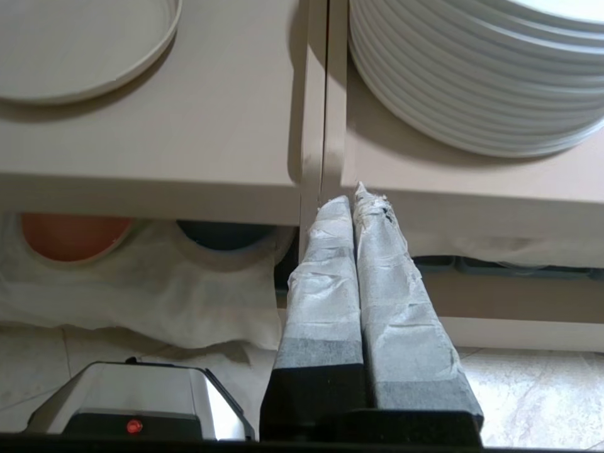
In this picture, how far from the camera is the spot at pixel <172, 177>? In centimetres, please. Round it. 30 cm from the camera.
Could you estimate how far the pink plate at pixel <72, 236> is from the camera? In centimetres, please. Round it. Depth: 73 cm.
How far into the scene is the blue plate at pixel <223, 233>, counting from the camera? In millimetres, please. Estimated at 713 mm.
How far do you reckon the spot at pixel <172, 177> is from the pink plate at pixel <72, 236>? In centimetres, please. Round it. About 54 cm, straight-line.
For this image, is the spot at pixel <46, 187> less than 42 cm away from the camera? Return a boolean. True
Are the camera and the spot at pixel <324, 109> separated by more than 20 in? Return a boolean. False
